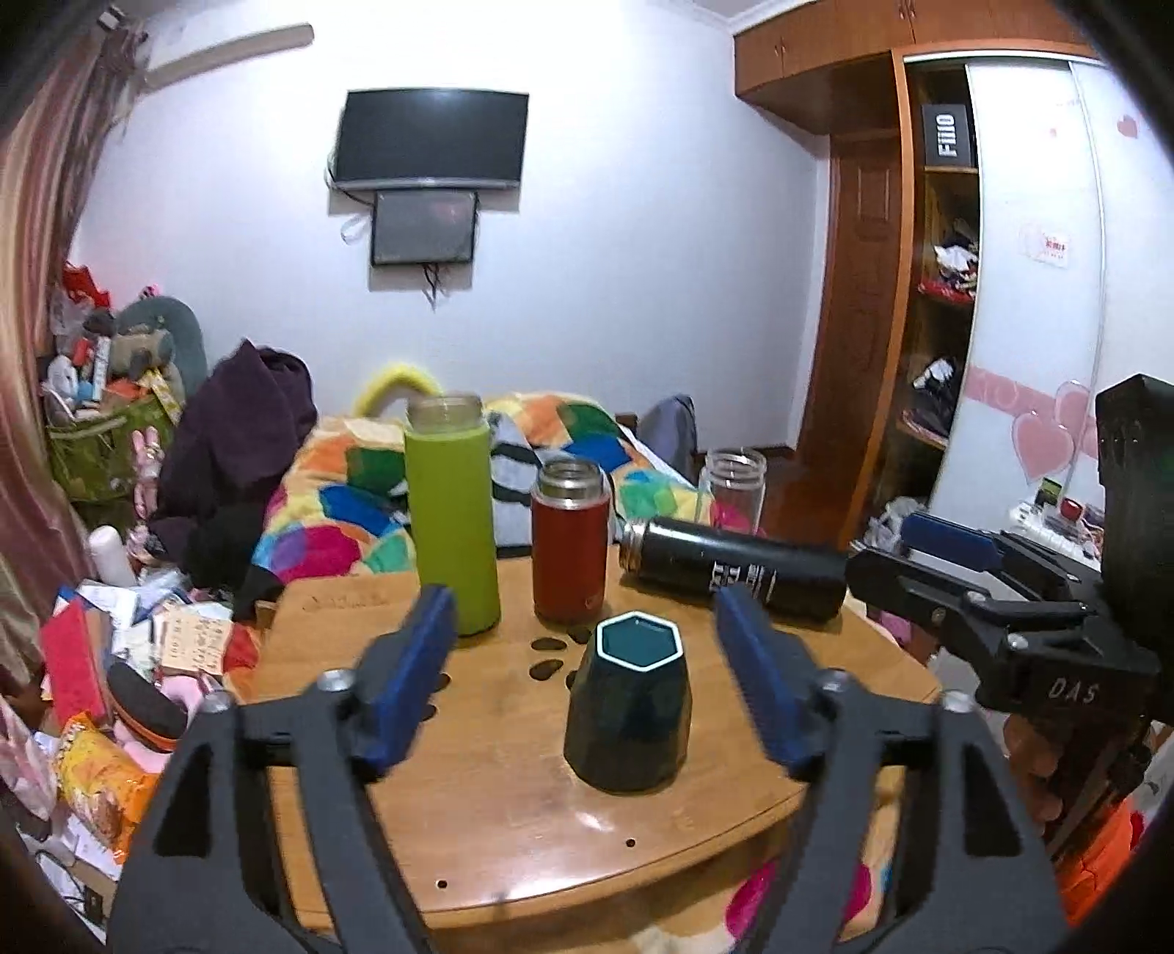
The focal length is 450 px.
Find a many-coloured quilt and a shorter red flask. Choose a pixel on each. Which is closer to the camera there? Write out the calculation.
Many-coloured quilt: at (331, 514), depth ≈ 65.3 cm
Shorter red flask: at (571, 544), depth ≈ 32.8 cm
Compare the depths: 32.8 < 65.3
Closer: shorter red flask
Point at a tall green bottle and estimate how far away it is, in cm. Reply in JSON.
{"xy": [452, 518], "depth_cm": 30.0}
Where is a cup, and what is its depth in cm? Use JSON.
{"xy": [629, 716], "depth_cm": 19.4}
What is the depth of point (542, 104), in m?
1.395
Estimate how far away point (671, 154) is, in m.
1.668
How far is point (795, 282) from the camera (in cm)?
219.1
